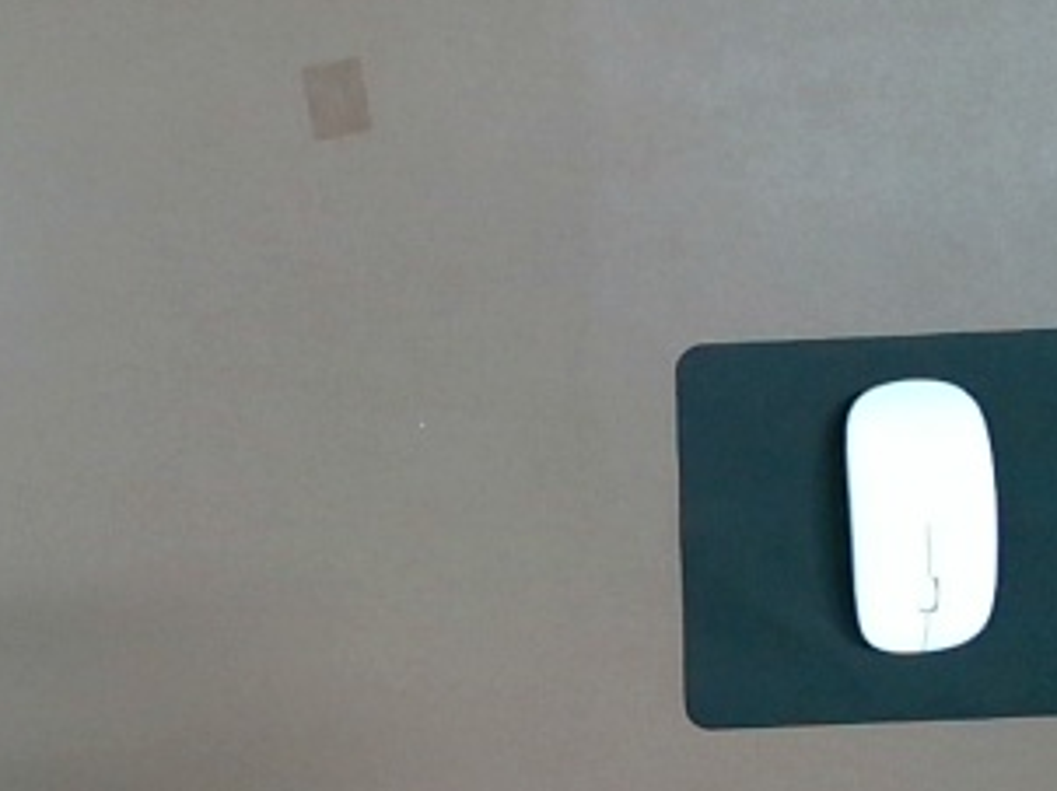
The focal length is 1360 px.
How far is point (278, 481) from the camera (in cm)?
56.9
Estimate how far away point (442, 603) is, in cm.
57.3
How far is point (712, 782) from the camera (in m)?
0.578
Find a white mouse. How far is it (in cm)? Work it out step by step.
Location: (922, 477)
Opposite edges: (915, 379), (930, 648)
Size in pixels = √((930 - 915)² + (648 - 379)²) = 269 px
Real size ≈ 11.0 cm
Depth = focal length × real size / size in pixels = 1360 × 11.0 / 269 = 55.6 cm
